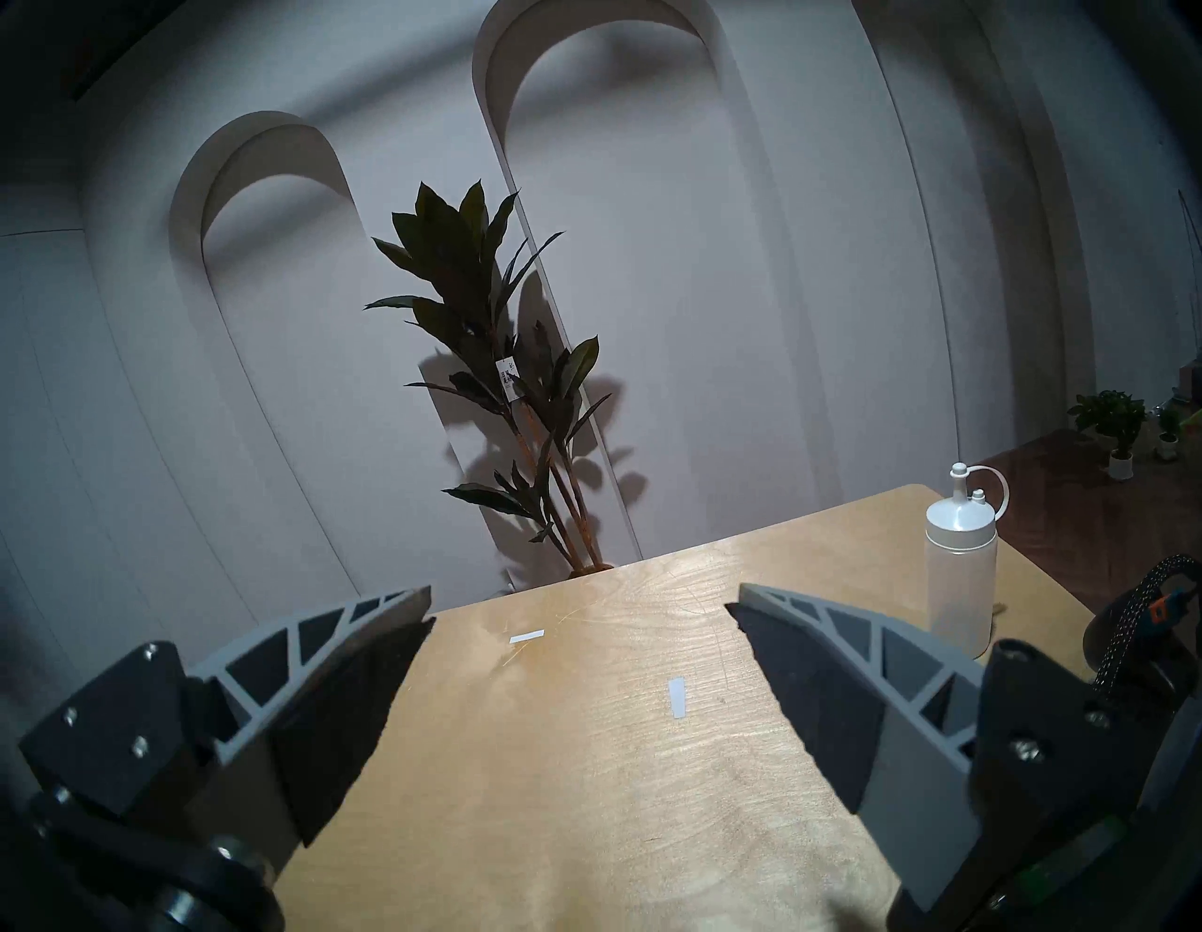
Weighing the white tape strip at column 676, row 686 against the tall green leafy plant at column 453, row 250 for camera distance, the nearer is the white tape strip.
